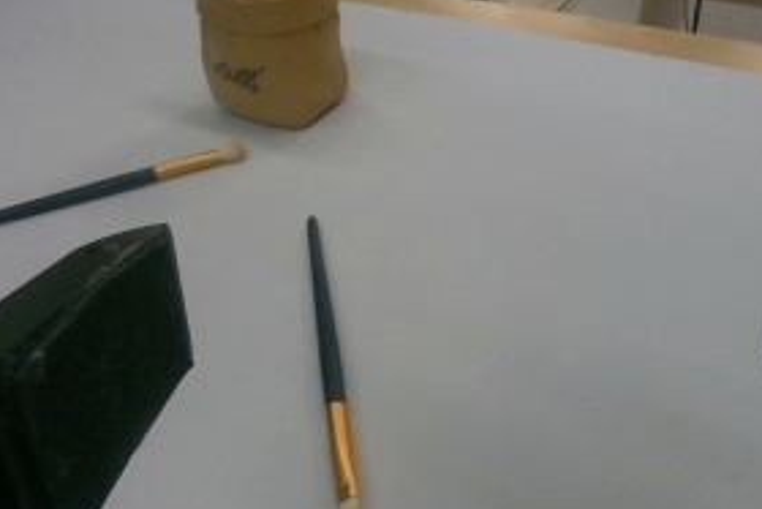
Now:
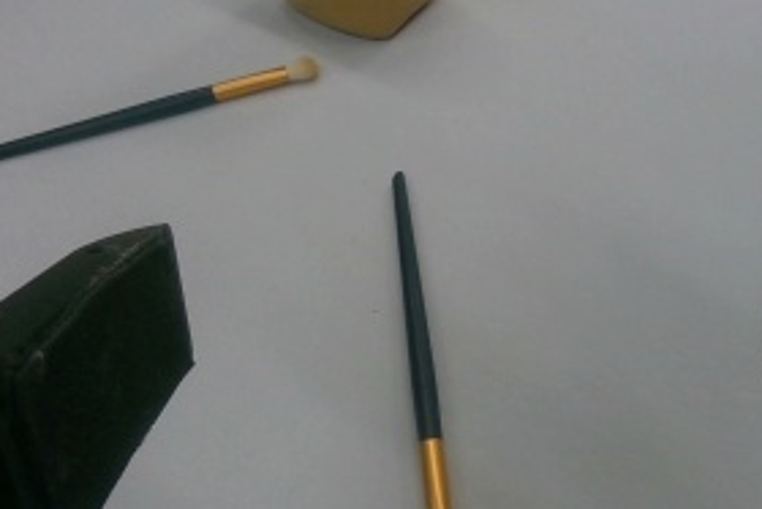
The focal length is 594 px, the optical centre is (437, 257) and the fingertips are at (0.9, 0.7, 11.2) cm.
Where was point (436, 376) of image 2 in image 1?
[342, 358]
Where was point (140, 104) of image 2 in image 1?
[91, 183]
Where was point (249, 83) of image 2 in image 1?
[186, 163]
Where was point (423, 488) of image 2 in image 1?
[328, 441]
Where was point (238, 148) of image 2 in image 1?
[175, 211]
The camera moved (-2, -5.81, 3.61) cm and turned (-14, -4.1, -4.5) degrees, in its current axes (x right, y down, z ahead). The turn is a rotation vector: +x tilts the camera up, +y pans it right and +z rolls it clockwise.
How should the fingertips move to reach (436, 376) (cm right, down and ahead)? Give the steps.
In image 1: (342, 358)
Lens distortion: small
Corrected for the turn = (342, 358) rotated by (14, 4.1, 4.5) degrees = (384, 206)
Shift in y = 206 − 376 = -170 px
Pixels from centre = 206 − 257 = -51 px
Depth = (focal length × move down − pixels from centre × move ahead) ÷ shift = (594 × (-5.81) − (-51) × 3.61) ÷ (-170) = (-3451.14 − (-184.11)) ÷ (-170) = -3267.03 ÷ (-170) = 19.2 cm
Right of the camera = (x − centre x) × depth ÷ focal length = (436 − 437) × 19.2 ÷ 594 = 0.0 cm
Down from the camera = (y − centre y) × depth ÷ focal length = (376 − 257) × 19.2 ÷ 594 = 3.8 cm
Offset = (right, down, depth) − fingertips = (0.0, 3.8, 19.2) − (0.9, 0.7, 11.2) = (-0.9, 3.1, 8.0) cm
Between the fingers? no
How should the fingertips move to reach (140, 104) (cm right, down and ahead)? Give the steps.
In image 1: (91, 183)
Lens distortion: small
Corrected for the turn = (91, 183) rotated by (14, 4.1, 4.5) degrees = (138, 7)
Shift in y = 7 − 104 = -97 px
Pixels from centre = 7 − 257 = -250 px
Depth = (focal length × move down − pixels from centre × move ahead) ÷ shift = (594 × (-5.81) − (-250) × 3.61) ÷ (-97) = (-3451.14 − (-902.5)) ÷ (-97) = -2548.64 ÷ (-97) = 26.3 cm
Right of the camera ≈ -13.3 cm
Down from the camera ≈ -6.8 cm
Offset = (right, down, depth) − fingertips = (-13.3, -6.8, 26.3) − (0.9, 0.7, 11.2) = (-14.2, -7.5, 15.1) cm
Between the fingers? no
